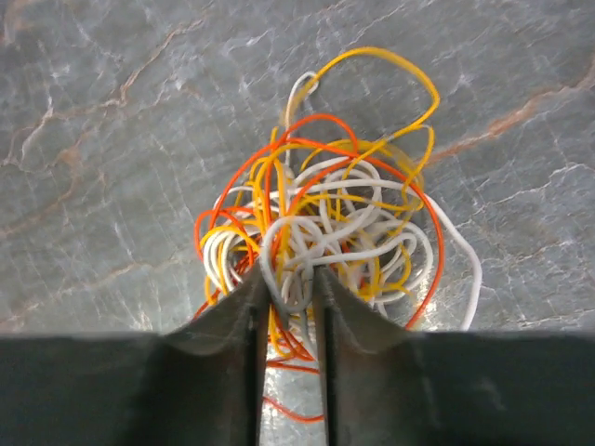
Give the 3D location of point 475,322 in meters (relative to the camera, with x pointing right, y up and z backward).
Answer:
(0.082, -0.045, -0.165)

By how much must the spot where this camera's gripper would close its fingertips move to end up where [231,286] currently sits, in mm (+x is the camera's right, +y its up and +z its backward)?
(-27, -11, -17)

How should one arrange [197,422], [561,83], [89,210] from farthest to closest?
[89,210]
[561,83]
[197,422]

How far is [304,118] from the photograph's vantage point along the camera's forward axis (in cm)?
17.4

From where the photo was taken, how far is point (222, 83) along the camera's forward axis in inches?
7.14

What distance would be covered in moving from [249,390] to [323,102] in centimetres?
13.0

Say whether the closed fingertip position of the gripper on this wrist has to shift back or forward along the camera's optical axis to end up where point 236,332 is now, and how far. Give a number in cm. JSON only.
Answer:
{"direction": "back", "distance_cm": 7.0}

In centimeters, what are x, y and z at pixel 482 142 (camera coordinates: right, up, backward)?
(8.2, 3.6, -15.8)

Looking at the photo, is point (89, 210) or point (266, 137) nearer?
point (266, 137)

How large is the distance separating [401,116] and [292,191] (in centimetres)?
6.2

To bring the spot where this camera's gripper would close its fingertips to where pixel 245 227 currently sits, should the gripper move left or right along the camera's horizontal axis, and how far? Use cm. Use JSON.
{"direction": "left", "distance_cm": 2.0}

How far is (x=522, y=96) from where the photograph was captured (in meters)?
0.15

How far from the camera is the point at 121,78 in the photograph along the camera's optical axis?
19.3cm

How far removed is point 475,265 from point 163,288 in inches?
6.22

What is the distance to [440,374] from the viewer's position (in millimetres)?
36

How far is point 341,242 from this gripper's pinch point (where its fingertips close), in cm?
2.4

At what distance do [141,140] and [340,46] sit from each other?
0.370ft

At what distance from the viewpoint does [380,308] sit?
0.559ft

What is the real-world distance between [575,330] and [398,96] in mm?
129

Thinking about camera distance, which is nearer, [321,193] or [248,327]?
[248,327]

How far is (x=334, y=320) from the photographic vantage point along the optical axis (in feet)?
0.30

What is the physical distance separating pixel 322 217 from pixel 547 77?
0.367 feet

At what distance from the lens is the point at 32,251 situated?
21.5 cm

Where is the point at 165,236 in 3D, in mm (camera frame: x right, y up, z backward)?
(-70, -7, -195)

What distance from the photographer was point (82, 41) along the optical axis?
0.20 metres

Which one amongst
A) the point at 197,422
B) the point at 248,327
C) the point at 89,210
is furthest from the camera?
the point at 89,210

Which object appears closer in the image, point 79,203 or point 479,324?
point 479,324
